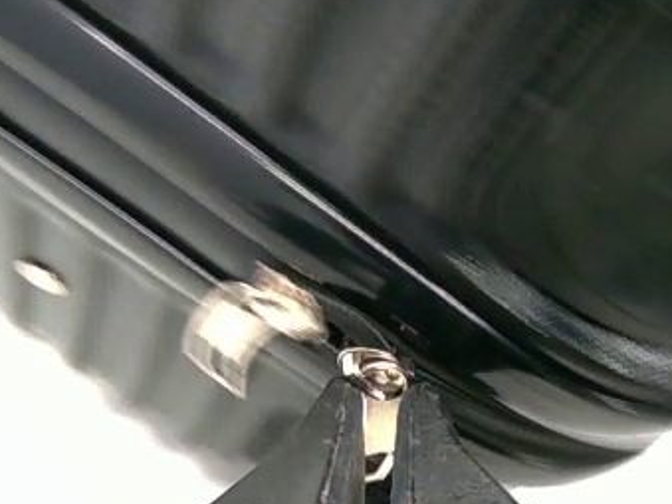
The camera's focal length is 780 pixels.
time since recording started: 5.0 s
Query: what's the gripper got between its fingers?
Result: it seems to have a small shiny metal piece with a ring at its top, a bit like a zipper pull.
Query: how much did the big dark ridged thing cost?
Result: i can't tell its price from the photo.
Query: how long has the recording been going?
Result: it's been going for 5.0 s.
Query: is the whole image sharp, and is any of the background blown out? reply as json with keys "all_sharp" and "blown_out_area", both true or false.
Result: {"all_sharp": false, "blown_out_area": true}
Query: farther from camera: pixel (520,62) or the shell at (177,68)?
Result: the shell at (177,68)
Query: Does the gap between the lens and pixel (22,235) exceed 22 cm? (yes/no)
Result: no
